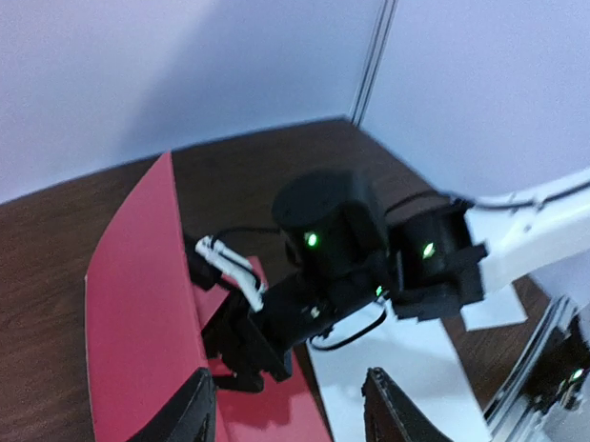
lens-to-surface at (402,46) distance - 717 mm
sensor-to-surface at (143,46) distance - 460 mm
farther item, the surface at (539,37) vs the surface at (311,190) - the surface at (539,37)
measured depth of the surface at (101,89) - 464 mm
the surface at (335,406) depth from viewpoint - 339 mm
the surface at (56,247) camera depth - 416 mm
